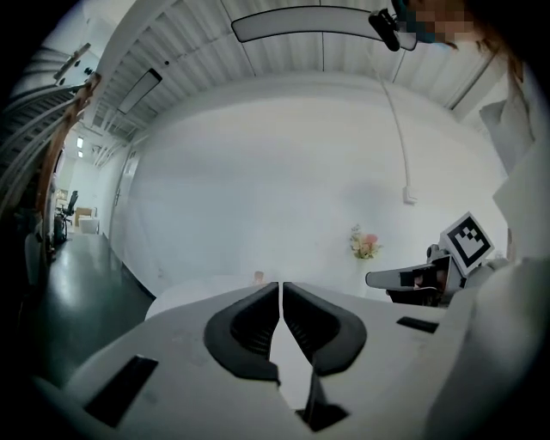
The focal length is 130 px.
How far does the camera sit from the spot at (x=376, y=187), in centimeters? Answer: 61.6 cm
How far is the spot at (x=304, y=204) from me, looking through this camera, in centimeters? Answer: 69.4 cm
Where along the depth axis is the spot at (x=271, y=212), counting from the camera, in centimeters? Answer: 73.0 cm
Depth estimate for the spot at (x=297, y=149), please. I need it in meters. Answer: 0.739 m
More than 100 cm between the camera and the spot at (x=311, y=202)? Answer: no
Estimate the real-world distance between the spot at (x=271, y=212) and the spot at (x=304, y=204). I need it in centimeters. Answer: 19.1 cm
